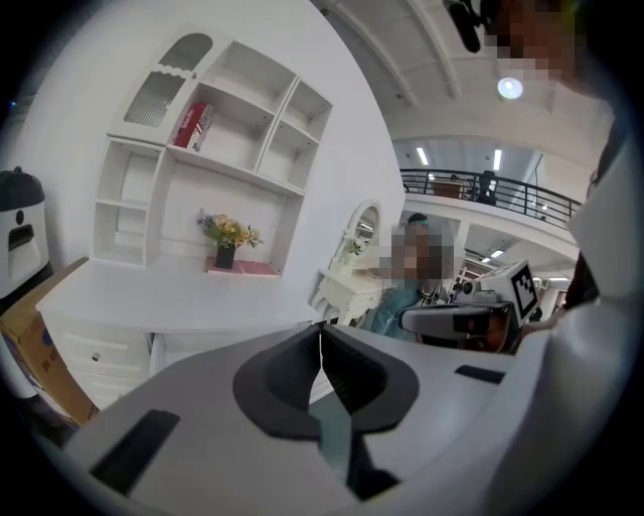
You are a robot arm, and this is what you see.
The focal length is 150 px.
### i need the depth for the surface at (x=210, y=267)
668 mm.

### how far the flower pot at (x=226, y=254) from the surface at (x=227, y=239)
112 mm.

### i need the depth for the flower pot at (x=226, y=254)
701 mm.

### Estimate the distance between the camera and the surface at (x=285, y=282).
864 mm.

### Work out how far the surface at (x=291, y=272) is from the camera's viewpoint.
1216 mm.

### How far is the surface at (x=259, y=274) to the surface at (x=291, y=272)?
418 mm.

